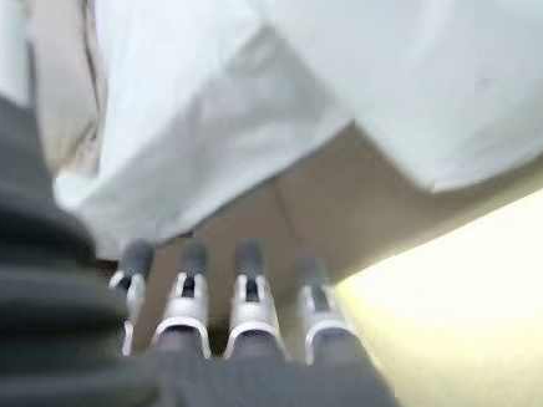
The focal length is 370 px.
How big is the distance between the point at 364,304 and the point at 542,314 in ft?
0.69

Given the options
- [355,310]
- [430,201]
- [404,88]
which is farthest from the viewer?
[355,310]

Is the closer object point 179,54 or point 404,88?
point 404,88

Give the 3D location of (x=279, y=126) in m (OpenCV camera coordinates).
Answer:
(0.008, -0.104, 0.513)

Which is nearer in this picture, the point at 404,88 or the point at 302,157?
the point at 404,88

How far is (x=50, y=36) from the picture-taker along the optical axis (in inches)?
26.61

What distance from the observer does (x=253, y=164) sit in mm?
553

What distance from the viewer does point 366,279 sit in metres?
0.62

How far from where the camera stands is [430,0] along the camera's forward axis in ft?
0.91

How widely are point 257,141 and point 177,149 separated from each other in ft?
0.38

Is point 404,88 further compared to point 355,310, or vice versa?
point 355,310

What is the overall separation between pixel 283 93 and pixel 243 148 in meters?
0.09

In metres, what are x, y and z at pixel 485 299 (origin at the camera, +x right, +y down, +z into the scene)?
(0.271, 0.125, 0.538)

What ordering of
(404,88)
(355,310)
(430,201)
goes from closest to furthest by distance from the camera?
(404,88)
(430,201)
(355,310)

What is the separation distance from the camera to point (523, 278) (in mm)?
523

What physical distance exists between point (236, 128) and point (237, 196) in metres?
0.12

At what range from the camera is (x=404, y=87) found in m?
0.31

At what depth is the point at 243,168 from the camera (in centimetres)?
55.9

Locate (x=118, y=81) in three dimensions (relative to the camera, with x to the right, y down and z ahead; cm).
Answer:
(-25.6, -20.7, 60.0)

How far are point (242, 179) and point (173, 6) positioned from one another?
27.9 centimetres

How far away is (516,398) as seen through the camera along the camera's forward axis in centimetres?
48.9

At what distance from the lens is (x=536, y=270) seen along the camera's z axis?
1.702 feet
